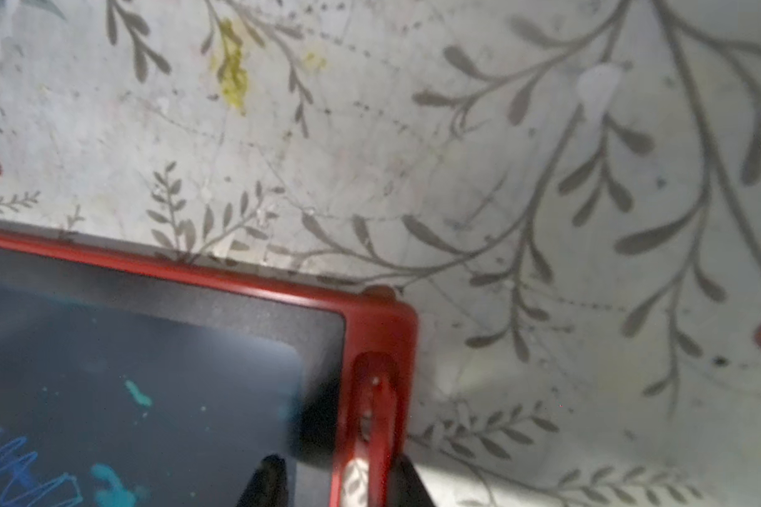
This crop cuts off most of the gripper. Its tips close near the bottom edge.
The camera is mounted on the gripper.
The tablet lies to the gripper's left.
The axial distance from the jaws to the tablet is 0.8 in.
